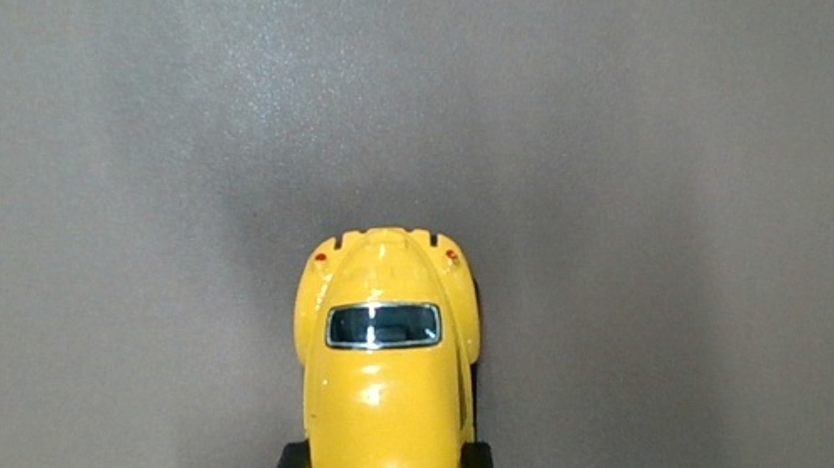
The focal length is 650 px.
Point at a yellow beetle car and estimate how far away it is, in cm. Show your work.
Position in the image: (385, 309)
Opposite edges: (306, 428), (472, 428)
Size in pixels = 472 - 306 = 166 px
Real size: about 3.9 cm
Depth = focal length * real size / size in pixels = 650 * 3.9 / 166 = 15.3 cm
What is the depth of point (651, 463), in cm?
19.2
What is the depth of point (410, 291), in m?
0.149
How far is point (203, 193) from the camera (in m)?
0.178
